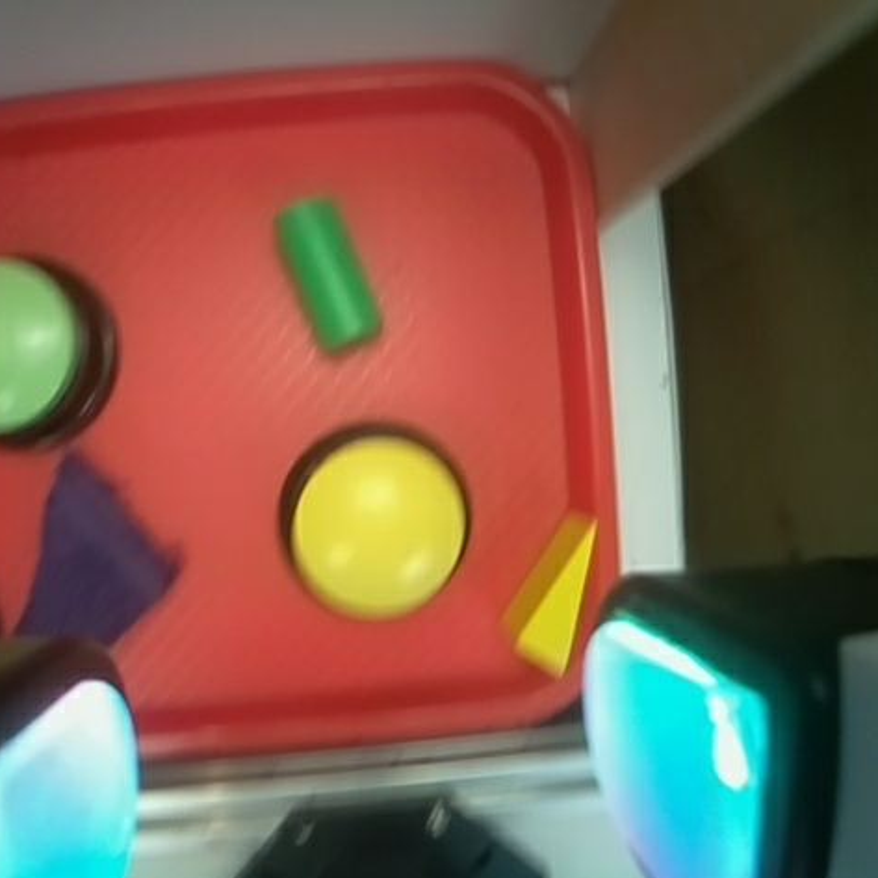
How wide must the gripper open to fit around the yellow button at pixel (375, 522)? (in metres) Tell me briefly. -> The real width of the yellow button at pixel (375, 522) is roughly 0.079 m.
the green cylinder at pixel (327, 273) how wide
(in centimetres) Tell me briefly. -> The green cylinder at pixel (327, 273) is approximately 2.9 cm in width.
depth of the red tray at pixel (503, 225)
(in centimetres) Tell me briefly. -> The depth of the red tray at pixel (503, 225) is 28.2 cm.
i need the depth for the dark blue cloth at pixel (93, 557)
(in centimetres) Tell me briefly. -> The distance between the lens and the dark blue cloth at pixel (93, 557) is 26.9 cm.
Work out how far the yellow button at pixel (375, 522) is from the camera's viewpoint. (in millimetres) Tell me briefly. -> The z-distance from the camera to the yellow button at pixel (375, 522) is 251 mm.
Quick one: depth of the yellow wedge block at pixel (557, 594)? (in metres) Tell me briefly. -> The yellow wedge block at pixel (557, 594) is at a depth of 0.265 m.
